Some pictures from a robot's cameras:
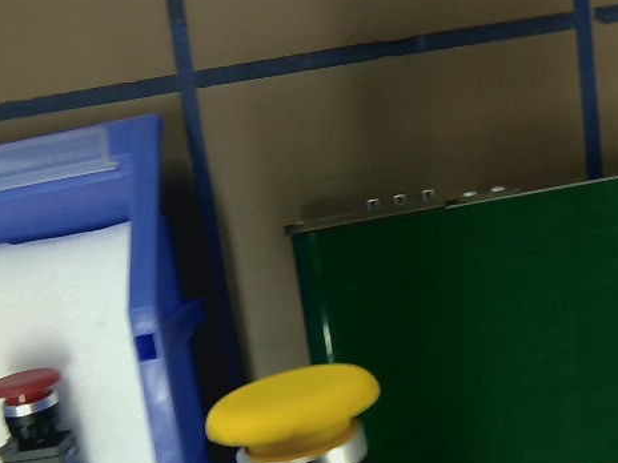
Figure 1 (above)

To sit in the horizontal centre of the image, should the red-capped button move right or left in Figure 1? right
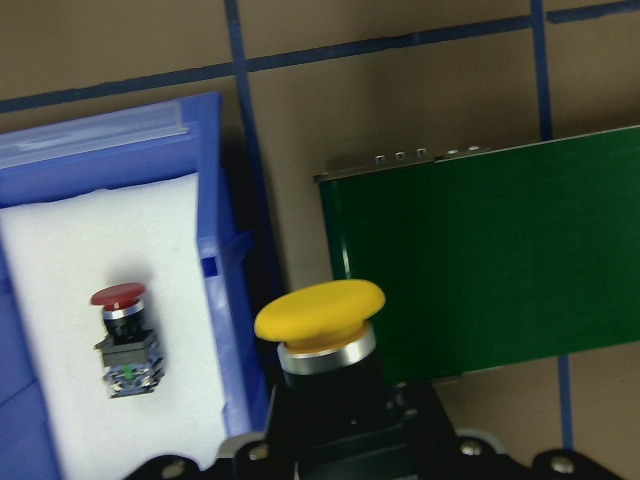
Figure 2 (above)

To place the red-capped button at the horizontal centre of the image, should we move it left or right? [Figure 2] right
